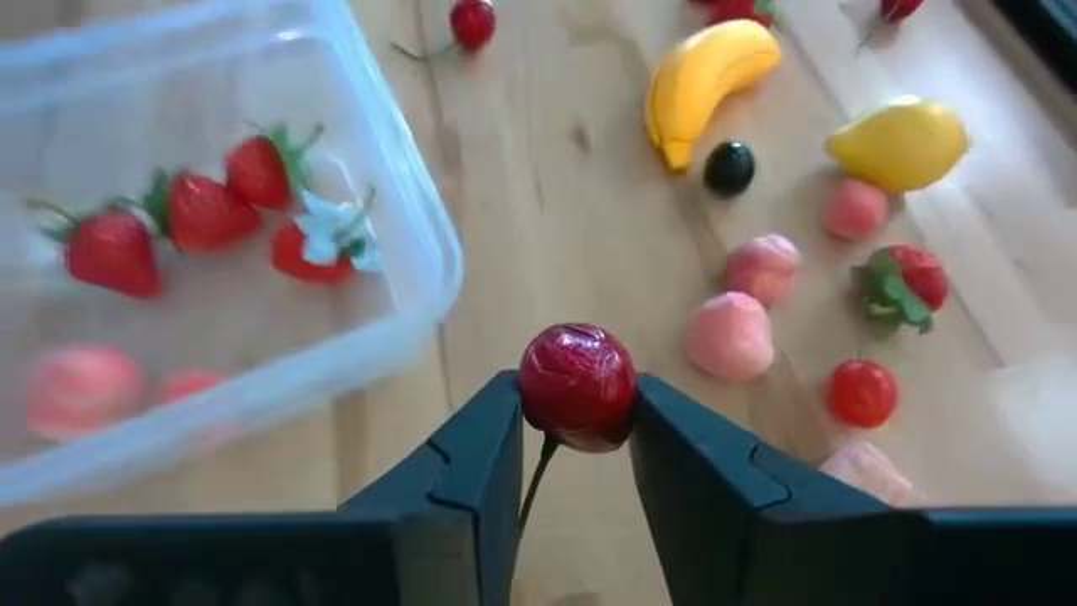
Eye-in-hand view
Which is farther from the spot the photo was taken from, the lemon near (902, 143) or the red cherry near (578, 386)? Tell me briefly.
=> Farther: the lemon
Ignore everything else; how wide is the dark berry near (729, 165)? Answer in mm. Tell me briefly.
=> About 22 mm, judging by the image.
Could you estimate how far the banana near (707, 76) is from the camera? Answer in mm. Tell me briefly.
=> About 261 mm from the camera.
Need depth of the dark berry near (729, 165) from the camera. Answer in mm. Tell me briefly.
=> Roughly 249 mm from the viewpoint.
